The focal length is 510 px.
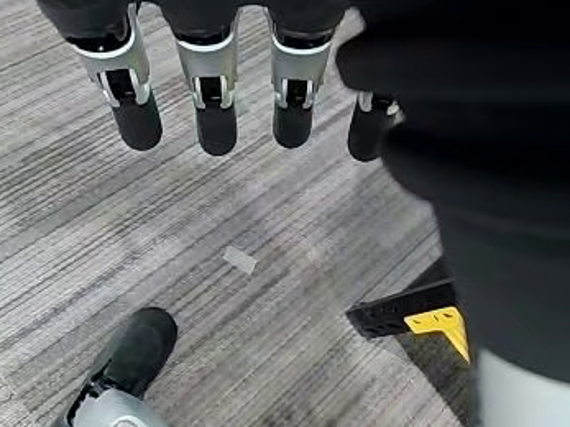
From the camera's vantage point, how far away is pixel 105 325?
56.4cm

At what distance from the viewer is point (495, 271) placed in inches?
2.50

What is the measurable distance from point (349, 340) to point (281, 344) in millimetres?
94

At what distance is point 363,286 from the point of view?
0.701 meters

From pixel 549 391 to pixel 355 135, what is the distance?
14.1 centimetres

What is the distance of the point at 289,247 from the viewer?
2.233 ft

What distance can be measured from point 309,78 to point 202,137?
55mm

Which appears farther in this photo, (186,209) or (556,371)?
(186,209)

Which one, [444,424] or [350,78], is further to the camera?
[444,424]

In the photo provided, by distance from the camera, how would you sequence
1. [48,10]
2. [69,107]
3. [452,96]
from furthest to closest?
[69,107] > [48,10] > [452,96]

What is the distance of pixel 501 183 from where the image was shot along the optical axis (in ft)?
0.190

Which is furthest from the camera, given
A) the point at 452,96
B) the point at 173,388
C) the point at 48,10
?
the point at 173,388

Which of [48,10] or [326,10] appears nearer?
[48,10]

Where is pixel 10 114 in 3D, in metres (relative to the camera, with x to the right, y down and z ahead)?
(-0.331, -0.119, 0.606)

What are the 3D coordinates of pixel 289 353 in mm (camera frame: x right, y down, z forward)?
(6, 176, 631)

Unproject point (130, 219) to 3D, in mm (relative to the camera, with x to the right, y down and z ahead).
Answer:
(-189, 7, 615)

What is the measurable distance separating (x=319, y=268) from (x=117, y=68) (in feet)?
1.838

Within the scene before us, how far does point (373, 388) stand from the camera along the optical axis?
0.656 meters

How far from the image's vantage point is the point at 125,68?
147 millimetres

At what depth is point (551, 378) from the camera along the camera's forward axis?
0.064m

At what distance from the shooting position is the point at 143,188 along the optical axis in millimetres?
635

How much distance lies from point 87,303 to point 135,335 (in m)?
0.072
